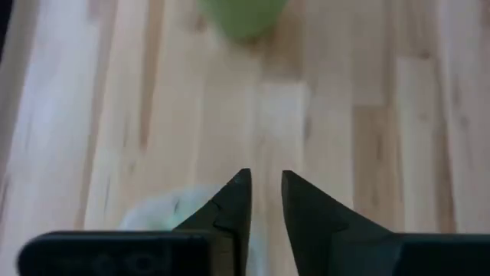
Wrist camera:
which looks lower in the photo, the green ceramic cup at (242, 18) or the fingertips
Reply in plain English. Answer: In the photo, the fingertips appear lower than the green ceramic cup at (242, 18).
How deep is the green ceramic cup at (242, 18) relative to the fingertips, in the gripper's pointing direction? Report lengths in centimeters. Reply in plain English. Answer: The approach depth from the fingertips to the green ceramic cup at (242, 18) is about 13.0 cm.
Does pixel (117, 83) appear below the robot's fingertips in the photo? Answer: No.
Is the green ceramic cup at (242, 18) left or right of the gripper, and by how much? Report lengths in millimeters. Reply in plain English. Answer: The left-right offset of the green ceramic cup at (242, 18) with respect to the end effector is 14 mm left.
